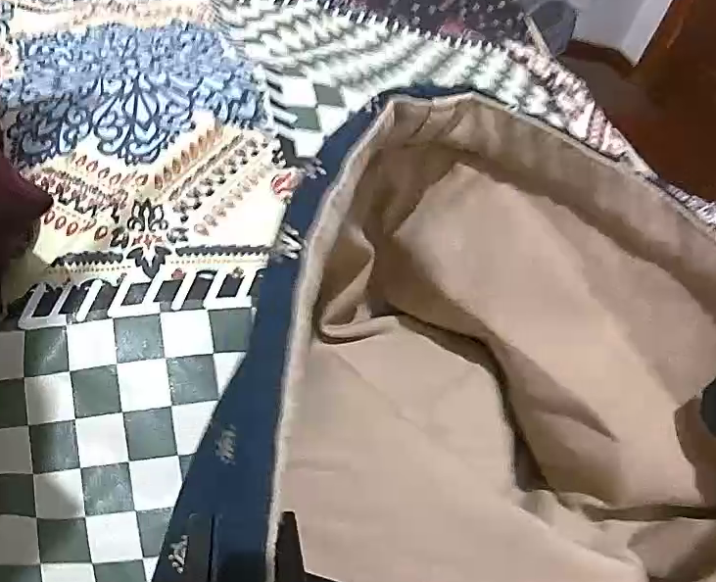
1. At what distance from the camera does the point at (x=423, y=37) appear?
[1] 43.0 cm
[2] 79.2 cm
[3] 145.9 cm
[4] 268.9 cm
1
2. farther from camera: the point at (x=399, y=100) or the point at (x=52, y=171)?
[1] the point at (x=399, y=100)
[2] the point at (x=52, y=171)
2
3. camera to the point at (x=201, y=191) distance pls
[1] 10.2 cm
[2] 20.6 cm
2
